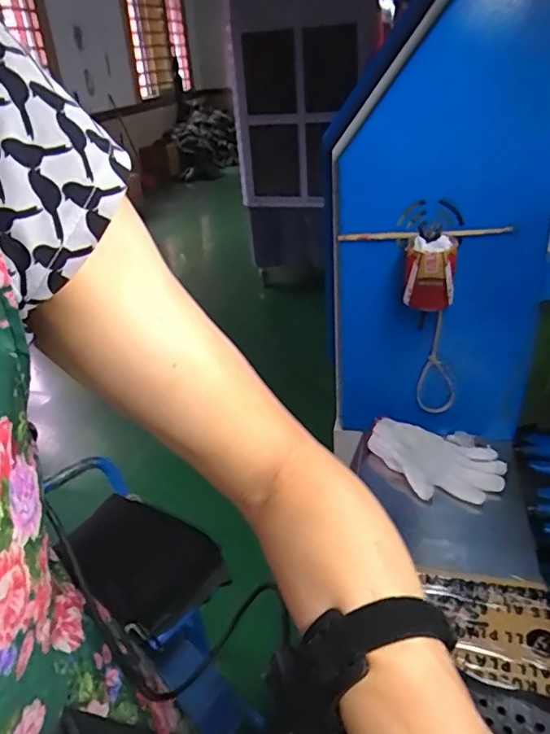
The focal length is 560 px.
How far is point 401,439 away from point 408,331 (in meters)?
0.165

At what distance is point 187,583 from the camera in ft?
2.788

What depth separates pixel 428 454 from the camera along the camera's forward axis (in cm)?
83.9

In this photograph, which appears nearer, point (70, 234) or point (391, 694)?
point (70, 234)

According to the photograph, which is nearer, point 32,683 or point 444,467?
point 32,683

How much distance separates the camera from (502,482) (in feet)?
2.593

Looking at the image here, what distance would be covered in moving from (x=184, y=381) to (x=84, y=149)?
0.109 meters

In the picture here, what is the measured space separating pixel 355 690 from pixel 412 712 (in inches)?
1.10

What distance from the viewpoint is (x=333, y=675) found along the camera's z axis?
0.258 metres

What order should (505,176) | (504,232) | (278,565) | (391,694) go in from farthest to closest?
(505,176)
(504,232)
(278,565)
(391,694)

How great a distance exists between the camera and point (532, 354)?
2.681 feet

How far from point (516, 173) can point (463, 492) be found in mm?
650

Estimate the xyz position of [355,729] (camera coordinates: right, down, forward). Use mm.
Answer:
(36, 161, 247)

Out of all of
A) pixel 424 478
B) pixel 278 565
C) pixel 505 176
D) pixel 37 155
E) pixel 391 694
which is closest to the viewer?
pixel 37 155

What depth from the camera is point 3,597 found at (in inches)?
7.58

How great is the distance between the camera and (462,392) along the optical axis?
0.856 m

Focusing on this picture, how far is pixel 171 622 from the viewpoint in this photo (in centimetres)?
82.1

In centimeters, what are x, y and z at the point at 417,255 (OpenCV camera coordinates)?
(18.3, -14.3, 71.5)

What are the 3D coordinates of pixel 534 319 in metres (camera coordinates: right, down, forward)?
(0.372, -0.068, 0.797)

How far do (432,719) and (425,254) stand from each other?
56.9 centimetres

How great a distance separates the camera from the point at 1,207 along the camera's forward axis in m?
0.199

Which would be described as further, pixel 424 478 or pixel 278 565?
pixel 424 478

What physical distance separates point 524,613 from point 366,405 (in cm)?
39.2
